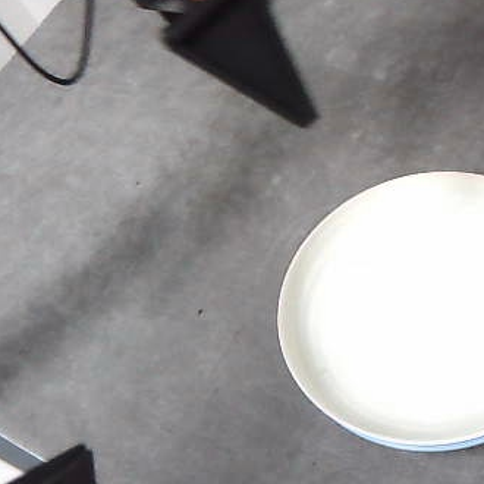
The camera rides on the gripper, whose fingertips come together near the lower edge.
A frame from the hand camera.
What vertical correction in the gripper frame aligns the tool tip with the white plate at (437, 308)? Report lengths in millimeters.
down: 93 mm
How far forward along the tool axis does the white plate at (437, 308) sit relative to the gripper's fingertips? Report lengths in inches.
about 12.4 in
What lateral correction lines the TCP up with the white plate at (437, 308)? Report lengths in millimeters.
right: 69 mm
